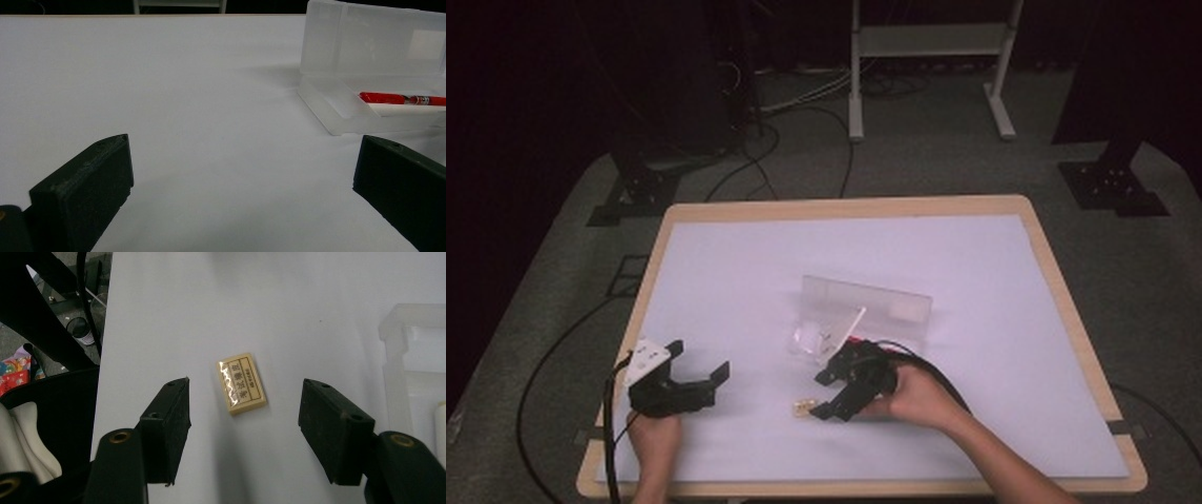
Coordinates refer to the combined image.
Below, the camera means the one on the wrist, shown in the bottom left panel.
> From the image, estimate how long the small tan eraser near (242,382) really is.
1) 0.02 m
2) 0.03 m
2) 0.03 m
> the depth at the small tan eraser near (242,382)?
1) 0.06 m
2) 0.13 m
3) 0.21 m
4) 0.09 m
2) 0.13 m
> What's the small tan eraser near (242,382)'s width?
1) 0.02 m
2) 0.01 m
1) 0.02 m
